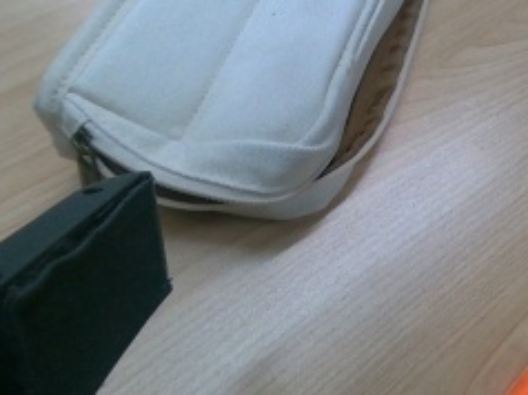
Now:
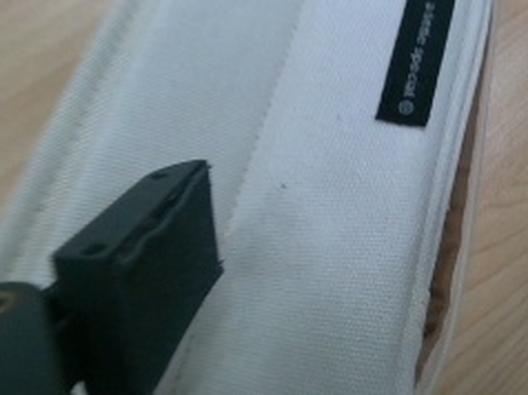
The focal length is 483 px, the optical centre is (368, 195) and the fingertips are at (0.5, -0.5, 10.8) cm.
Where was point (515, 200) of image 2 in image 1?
[441, 76]
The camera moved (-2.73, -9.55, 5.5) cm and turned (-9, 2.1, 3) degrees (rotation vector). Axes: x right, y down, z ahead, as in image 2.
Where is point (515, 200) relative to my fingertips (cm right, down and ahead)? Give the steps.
Same point in image 1: (441, 76)
Lens distortion: small
With the camera's turn undone = (441, 76) rotated by (9, -2.1, -3) degrees = (418, -11)
Shift in y = -11 - 200 = -211 px
Pixels from centre = -11 - 195 = -206 px
Depth = (focal length × move down - pixels from centre × move ahead) / shift = (483 × (-9.55) - (-206) × 5.5) / (-211) = (-4612.65 - (-1133)) / (-211) = -3479.65 / (-211) = 16.5 cm
Right of the camera = (x - centre x) × depth / focal length = (515 - 368) × 16.5 / 483 = 5.0 cm
Down from the camera = (y - centre y) × depth / focal length = (200 - 195) × 16.5 / 483 = 0.2 cm
Offset = (right, down, depth) - fingertips = (5.0, 0.2, 16.5) - (0.5, -0.5, 10.8) = (4.5, 0.7, 5.7) cm
Would closing now pinch that exact spot? no
